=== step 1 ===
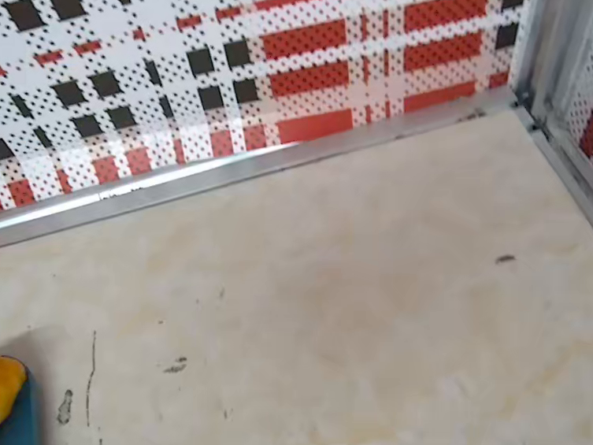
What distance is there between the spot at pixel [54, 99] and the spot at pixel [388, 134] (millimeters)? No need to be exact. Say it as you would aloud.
Two hundred seventy-nine millimetres.

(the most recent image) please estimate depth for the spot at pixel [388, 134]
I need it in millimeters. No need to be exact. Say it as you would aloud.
Four hundred sixty-eight millimetres.

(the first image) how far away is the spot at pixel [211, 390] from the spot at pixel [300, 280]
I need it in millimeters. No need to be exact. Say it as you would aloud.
Ninety-three millimetres.

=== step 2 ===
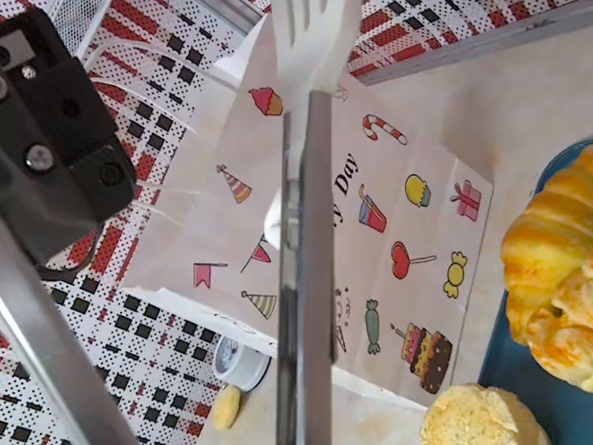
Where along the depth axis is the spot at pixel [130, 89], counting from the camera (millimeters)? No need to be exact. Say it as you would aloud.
Seven hundred ninety-nine millimetres.

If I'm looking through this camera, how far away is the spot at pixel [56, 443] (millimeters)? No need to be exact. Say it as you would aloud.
Seven hundred seventy-six millimetres.

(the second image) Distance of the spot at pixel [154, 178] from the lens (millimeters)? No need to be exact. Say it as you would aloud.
Eight hundred twenty-six millimetres.

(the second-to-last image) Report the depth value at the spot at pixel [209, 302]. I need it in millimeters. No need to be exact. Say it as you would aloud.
Three hundred seventy-four millimetres.

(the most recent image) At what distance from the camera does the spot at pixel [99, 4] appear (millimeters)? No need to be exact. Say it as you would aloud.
Seven hundred eleven millimetres.

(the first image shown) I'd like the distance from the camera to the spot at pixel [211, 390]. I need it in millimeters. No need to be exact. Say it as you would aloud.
Three hundred thirty-five millimetres.

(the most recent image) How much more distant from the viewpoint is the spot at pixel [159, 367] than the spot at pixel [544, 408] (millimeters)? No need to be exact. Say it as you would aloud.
Four hundred sixty-three millimetres.

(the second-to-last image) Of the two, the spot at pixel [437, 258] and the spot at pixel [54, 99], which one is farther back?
The spot at pixel [54, 99].

